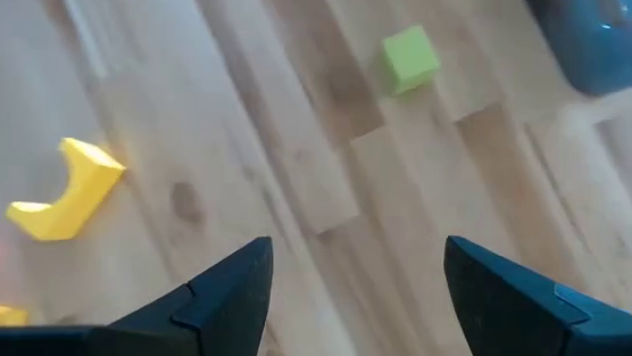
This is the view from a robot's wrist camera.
| measured depth of the green cube located at (408, 60) | 0.241 m |
| measured depth of the bench located at (297, 154) | 0.263 m |
| measured depth of the spot at (73, 18) | 0.278 m |
| measured depth of the spot at (210, 21) | 0.276 m |
| measured depth of the yellow angled block located at (72, 189) | 0.233 m |
| measured depth of the spot at (568, 210) | 0.254 m |
